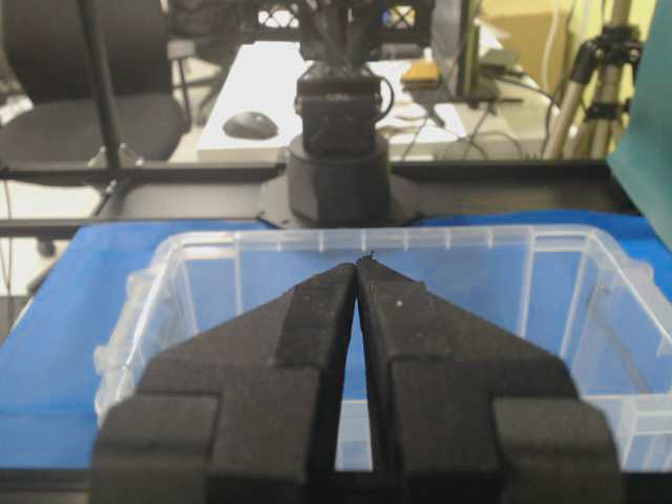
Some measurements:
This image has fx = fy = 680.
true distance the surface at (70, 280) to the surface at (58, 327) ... 7.9 cm
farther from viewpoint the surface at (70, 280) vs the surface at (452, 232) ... The surface at (70, 280)
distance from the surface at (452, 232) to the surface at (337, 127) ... 29.1 cm
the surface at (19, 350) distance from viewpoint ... 60.3 cm
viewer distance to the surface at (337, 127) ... 72.2 cm
